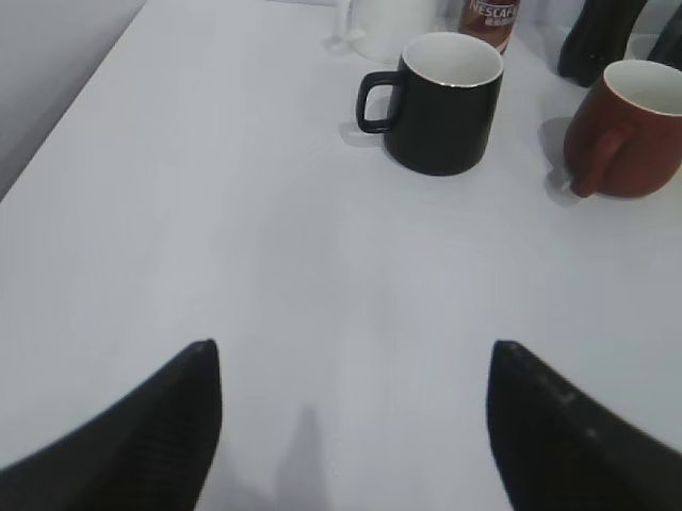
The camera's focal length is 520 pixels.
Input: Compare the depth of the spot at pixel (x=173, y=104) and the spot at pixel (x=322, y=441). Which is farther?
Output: The spot at pixel (x=173, y=104)
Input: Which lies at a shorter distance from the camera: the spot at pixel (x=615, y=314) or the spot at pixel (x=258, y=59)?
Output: The spot at pixel (x=615, y=314)
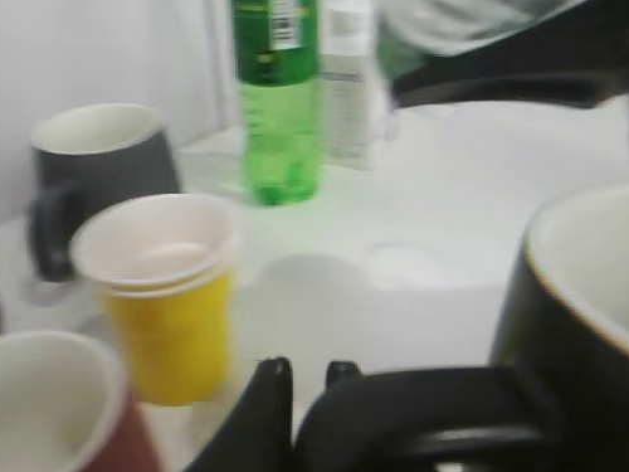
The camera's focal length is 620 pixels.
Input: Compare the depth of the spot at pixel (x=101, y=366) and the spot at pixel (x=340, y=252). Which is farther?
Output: The spot at pixel (x=340, y=252)
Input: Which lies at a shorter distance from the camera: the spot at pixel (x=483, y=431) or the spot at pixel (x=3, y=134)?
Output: The spot at pixel (x=483, y=431)
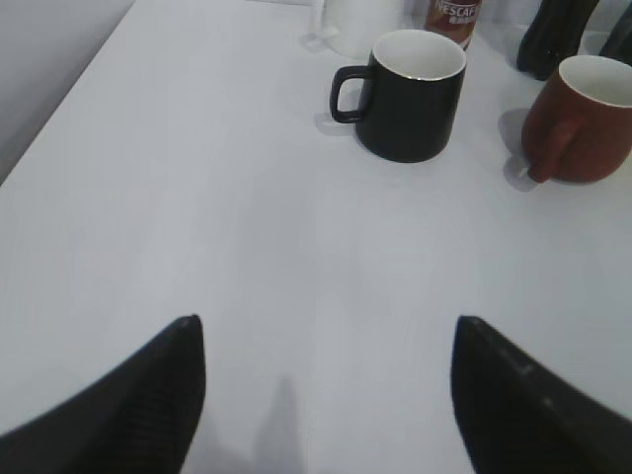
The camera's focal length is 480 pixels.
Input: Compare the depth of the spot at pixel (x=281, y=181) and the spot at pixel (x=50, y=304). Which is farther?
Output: The spot at pixel (x=281, y=181)
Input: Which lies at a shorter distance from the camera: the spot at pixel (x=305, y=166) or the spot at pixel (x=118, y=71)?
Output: The spot at pixel (x=305, y=166)
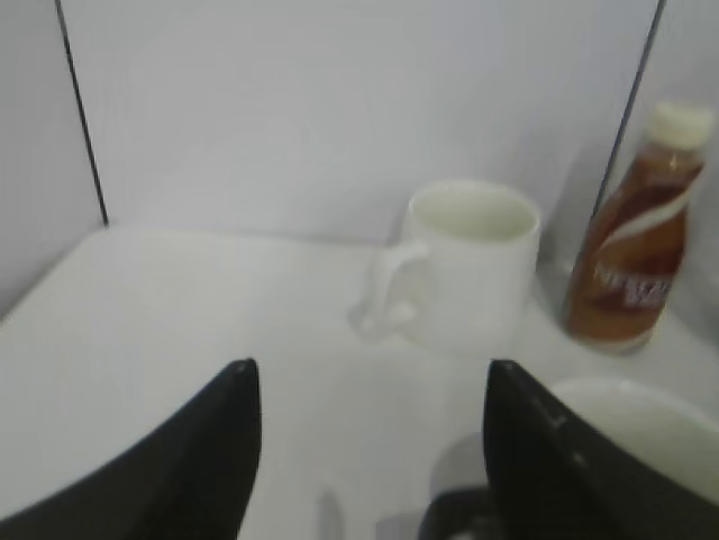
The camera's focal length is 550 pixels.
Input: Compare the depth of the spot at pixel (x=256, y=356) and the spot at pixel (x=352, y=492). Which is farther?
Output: The spot at pixel (x=256, y=356)
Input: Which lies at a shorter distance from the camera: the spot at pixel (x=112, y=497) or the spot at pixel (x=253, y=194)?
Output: The spot at pixel (x=112, y=497)
